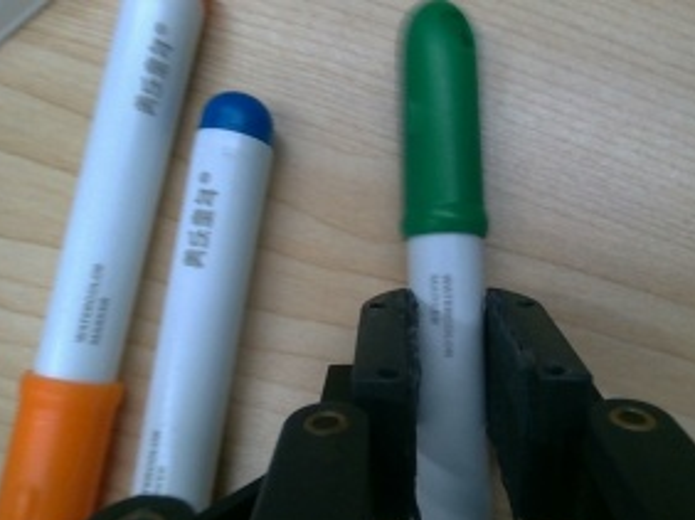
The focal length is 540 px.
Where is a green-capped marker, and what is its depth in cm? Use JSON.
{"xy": [444, 136], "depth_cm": 8.9}
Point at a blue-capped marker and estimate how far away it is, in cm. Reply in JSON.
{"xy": [208, 289], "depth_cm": 10.0}
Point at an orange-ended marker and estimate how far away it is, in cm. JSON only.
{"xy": [109, 223], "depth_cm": 10.3}
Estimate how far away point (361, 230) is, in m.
0.12
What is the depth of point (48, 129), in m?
0.12
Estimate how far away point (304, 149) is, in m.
0.12
